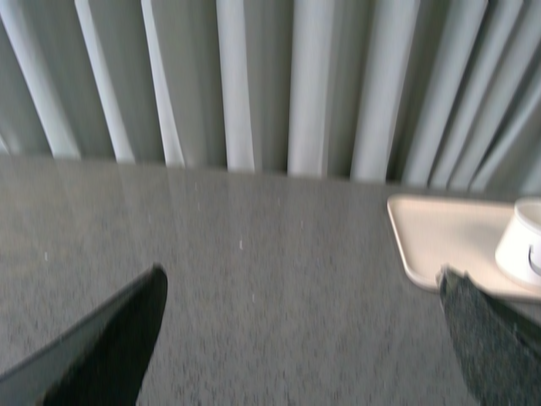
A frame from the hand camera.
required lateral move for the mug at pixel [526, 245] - Right.
